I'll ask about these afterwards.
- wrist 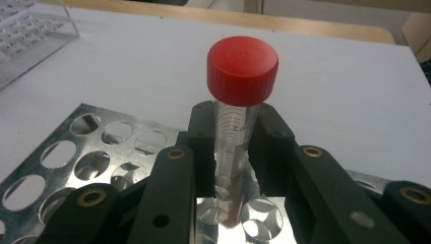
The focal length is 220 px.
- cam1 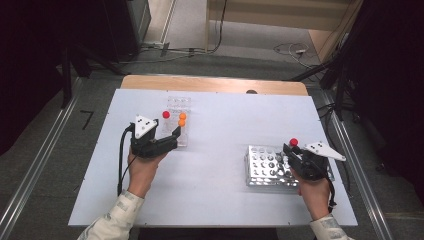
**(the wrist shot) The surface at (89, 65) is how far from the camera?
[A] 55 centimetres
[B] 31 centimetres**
B

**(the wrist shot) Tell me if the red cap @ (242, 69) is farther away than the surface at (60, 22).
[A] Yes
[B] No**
B

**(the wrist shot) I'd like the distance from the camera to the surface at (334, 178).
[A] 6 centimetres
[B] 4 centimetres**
A

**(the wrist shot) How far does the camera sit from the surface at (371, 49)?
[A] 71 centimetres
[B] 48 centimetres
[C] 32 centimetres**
C

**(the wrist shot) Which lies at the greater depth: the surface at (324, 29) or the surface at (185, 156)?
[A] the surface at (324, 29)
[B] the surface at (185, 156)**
A

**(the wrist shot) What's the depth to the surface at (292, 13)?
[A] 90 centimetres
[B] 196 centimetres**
B

